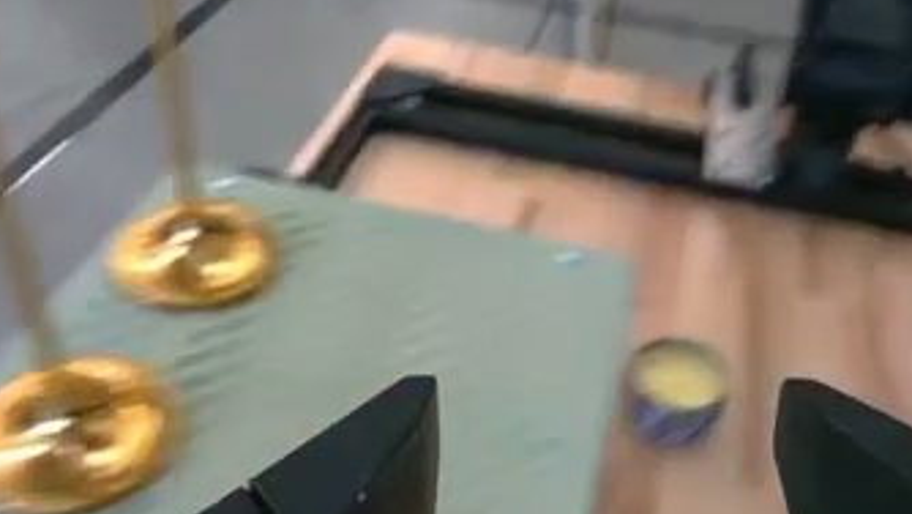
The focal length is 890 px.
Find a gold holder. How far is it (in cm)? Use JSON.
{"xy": [72, 427], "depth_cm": 29.9}
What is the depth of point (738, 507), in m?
0.500
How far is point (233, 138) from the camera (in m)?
2.185
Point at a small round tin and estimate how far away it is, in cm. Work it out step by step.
Pixel: (678, 378)
Edges: (677, 340), (677, 444)
Apparent size = 444 - 340 = 104 px
Actual size: about 6.4 cm
Distance from the camera = focal length * actual size / apparent size = 890 * 6.4 / 104 = 54.8 cm
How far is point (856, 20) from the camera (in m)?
0.617
